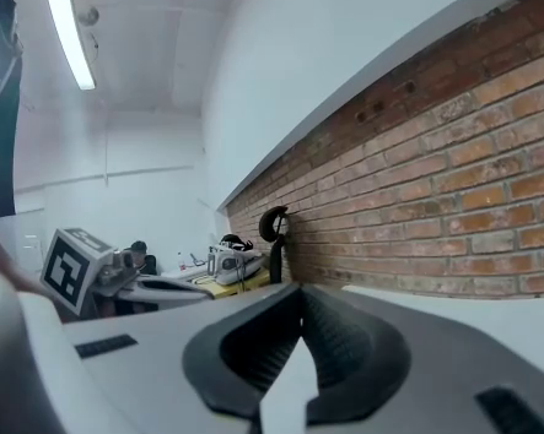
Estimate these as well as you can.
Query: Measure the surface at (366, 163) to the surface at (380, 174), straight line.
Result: The surface at (380, 174) lies at a distance from the surface at (366, 163) of about 63 mm.
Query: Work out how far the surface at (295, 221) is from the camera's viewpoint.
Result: The surface at (295, 221) appears at a camera distance of 996 mm.
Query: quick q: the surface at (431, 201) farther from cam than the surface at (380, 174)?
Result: no
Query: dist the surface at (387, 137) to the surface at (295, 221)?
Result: The surface at (295, 221) lies at a distance from the surface at (387, 137) of about 644 mm.
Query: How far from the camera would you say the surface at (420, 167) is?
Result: In this image, the depth of the surface at (420, 167) is roughly 376 mm.
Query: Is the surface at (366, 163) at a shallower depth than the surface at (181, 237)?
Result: yes
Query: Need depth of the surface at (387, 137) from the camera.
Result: From the lens, the surface at (387, 137) is about 443 mm away.
